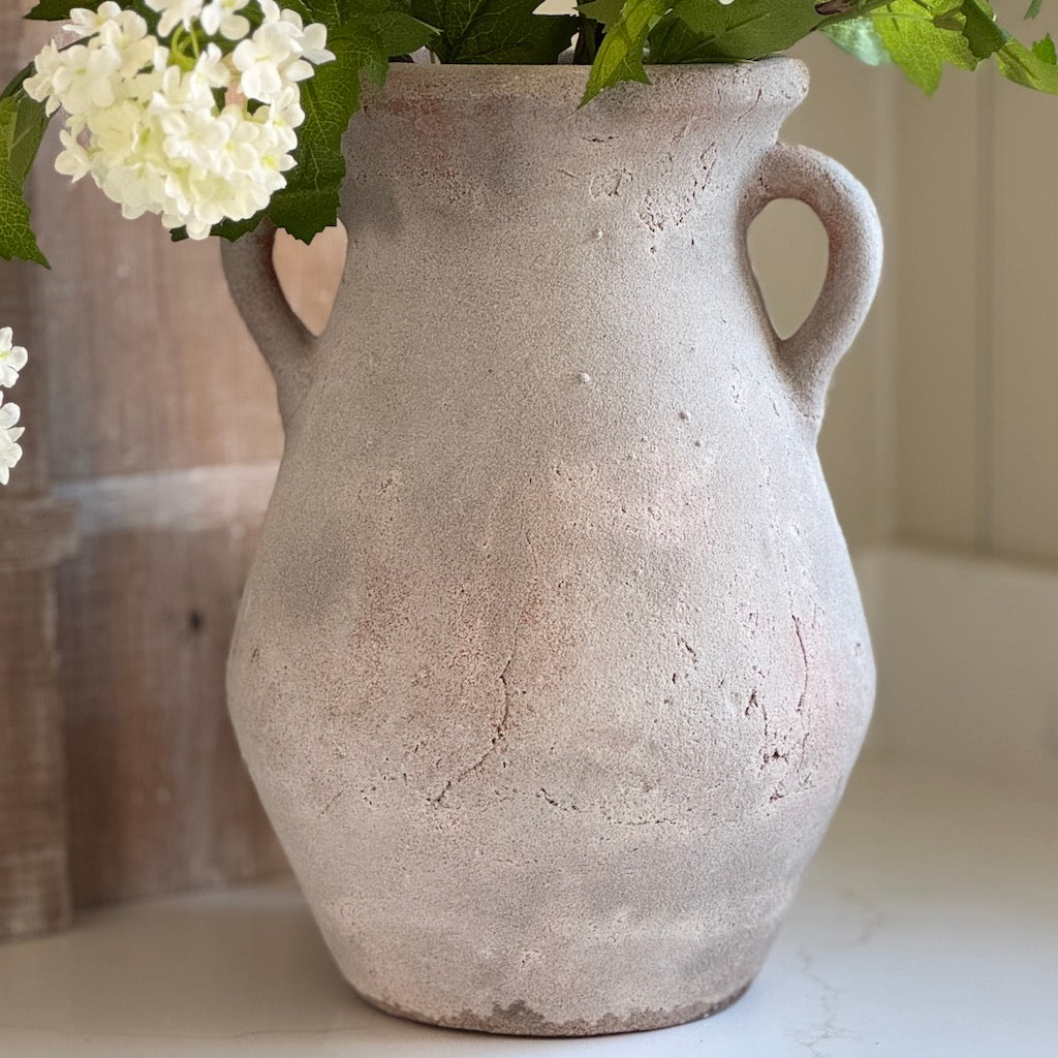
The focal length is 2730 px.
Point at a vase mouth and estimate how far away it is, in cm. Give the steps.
Location: (625, 96)
Endpoints: (375, 93), (806, 87)
Span in pixels = sqrt((806 - 375)^2 + (93 - 87)^2) = 431 px
Physical span ≈ 13.5 cm
Depth = focal length * physical span / span in pixels = 2730 * 13.5 / 431 = 85.5 cm
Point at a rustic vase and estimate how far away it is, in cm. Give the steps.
Location: (558, 548)
Endpoints: (528, 1029), (580, 74)
Span in pixels = sqrt((580 - 528)^2 + (1029 - 74)^2) = 956 px
Physical span ≈ 30.6 cm
Depth = focal length * physical span / span in pixels = 2730 * 30.6 / 956 = 87.4 cm
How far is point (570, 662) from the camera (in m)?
0.848
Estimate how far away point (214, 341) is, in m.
1.054
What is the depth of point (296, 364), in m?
0.935
